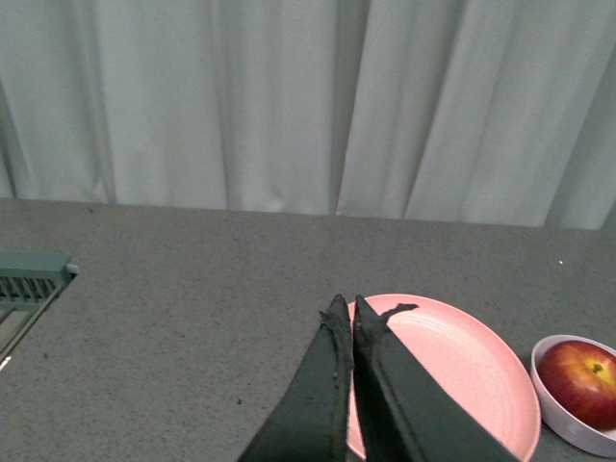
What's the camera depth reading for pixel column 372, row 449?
Approximately 3.1 inches
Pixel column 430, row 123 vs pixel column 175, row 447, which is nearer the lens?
Pixel column 175, row 447
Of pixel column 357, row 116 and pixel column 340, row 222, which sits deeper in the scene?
Pixel column 340, row 222
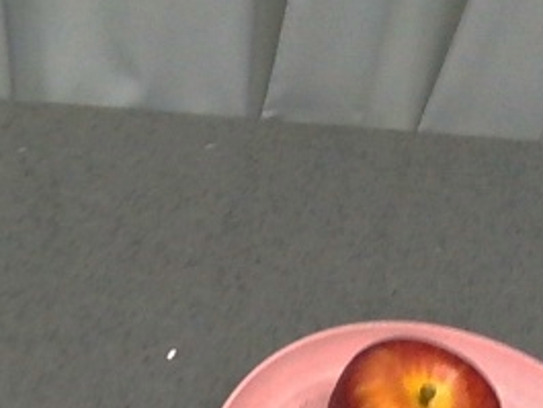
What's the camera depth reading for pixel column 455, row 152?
Approximately 25.9 inches
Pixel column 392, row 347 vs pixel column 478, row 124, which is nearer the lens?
Pixel column 392, row 347
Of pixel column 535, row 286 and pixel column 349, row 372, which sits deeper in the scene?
Pixel column 535, row 286
